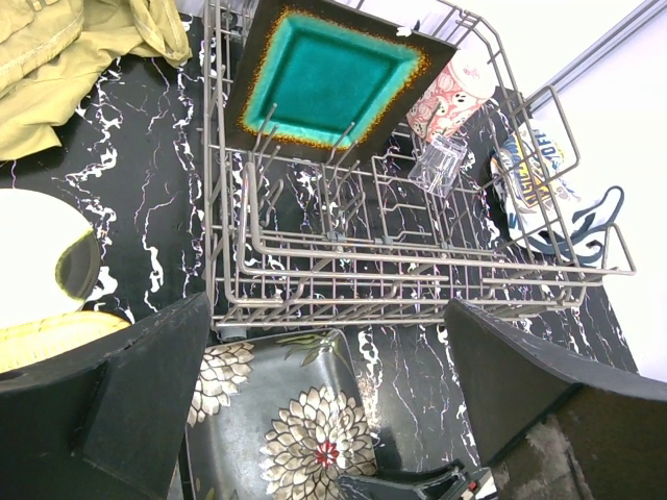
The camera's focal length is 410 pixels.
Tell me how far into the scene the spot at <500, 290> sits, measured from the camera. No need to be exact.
26 in.
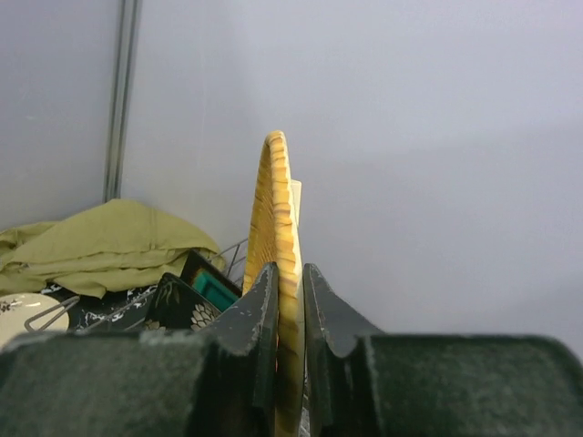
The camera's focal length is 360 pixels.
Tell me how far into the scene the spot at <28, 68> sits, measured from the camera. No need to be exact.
25 in.
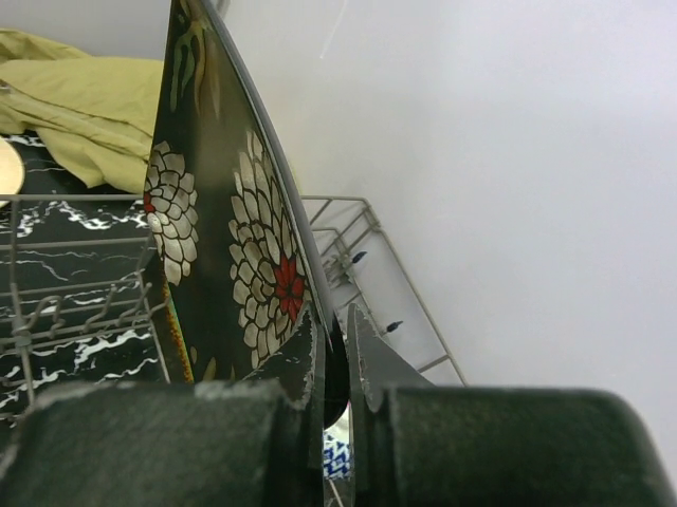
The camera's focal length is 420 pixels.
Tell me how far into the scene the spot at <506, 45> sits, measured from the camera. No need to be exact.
15 in.
